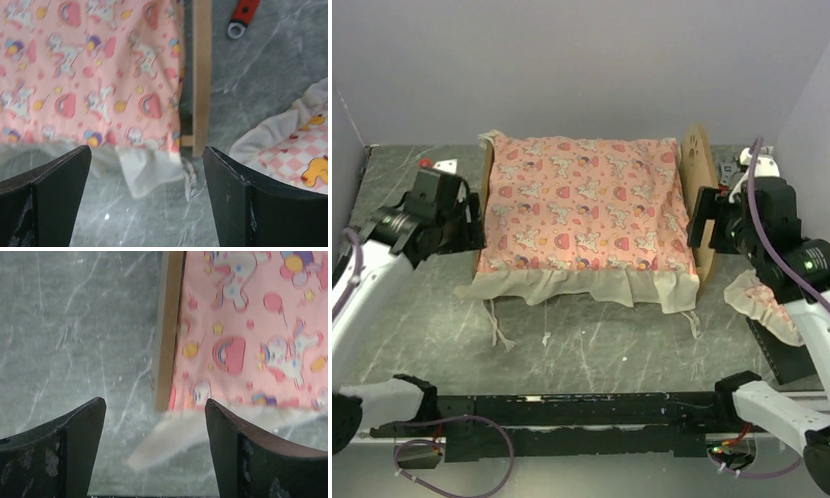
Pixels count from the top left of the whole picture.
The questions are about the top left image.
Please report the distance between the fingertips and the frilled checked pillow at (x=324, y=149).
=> 29.4 centimeters.
